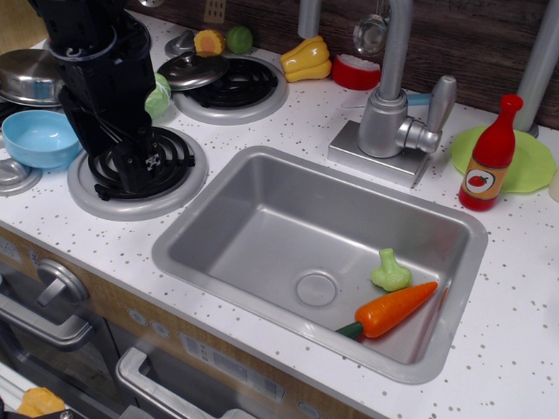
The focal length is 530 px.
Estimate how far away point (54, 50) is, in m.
0.30
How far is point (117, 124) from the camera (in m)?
0.33
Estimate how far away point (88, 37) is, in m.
0.30
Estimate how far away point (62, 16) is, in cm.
29.0
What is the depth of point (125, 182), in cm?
36.8
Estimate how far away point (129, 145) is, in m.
0.34
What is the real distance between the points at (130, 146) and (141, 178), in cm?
4.2
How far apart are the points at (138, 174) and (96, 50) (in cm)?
9.5
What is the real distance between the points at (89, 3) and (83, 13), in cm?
0.7
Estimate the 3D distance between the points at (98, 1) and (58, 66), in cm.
10.0
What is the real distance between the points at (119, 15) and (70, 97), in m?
0.09
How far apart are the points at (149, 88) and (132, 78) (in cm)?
1.7
